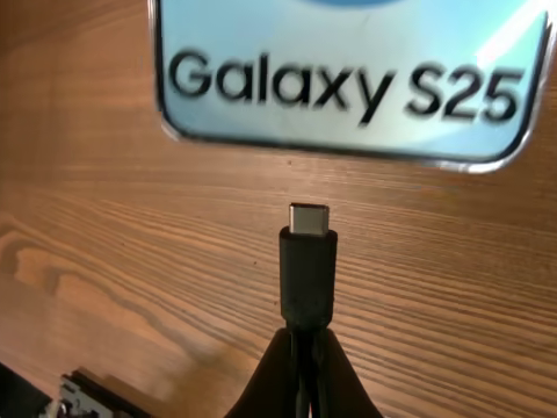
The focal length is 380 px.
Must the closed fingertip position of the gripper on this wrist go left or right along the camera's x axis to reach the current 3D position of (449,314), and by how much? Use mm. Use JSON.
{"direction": "right", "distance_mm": 119}

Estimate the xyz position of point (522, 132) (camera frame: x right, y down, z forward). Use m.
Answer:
(0.043, -0.013, 0.062)

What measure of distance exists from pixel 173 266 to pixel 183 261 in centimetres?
1.7

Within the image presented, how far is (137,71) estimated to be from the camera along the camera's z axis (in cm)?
48.0

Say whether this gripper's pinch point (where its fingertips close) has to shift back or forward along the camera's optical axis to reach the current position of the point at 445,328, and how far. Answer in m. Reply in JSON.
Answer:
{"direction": "forward", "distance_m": 0.175}

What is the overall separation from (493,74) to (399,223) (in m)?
0.241

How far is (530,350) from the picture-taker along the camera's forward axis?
0.239 m

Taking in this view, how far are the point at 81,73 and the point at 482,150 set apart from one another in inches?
23.76

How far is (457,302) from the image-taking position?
26.5 centimetres

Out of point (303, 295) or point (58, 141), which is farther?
point (58, 141)

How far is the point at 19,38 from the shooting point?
65.7 centimetres

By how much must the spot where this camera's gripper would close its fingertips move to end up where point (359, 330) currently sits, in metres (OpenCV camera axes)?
(0.060, 0.065, 0.211)

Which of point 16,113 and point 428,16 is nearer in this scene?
point 428,16

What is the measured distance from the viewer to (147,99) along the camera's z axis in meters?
0.466

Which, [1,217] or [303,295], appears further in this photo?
[1,217]

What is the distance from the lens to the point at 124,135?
19.22 inches

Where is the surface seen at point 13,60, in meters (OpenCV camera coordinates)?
(-0.445, -0.250, 0.664)

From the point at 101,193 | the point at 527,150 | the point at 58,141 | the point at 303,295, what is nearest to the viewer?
the point at 303,295

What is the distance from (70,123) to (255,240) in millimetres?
368

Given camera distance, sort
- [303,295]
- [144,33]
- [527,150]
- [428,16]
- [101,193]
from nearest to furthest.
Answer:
1. [428,16]
2. [303,295]
3. [527,150]
4. [144,33]
5. [101,193]

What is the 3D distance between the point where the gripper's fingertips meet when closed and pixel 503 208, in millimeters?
221

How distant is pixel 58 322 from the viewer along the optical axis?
1.806ft

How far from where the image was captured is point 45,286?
22.51 inches

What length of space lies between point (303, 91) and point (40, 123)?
66.2 centimetres

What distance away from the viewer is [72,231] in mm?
541

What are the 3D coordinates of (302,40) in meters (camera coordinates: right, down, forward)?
(0.004, -0.030, 0.066)
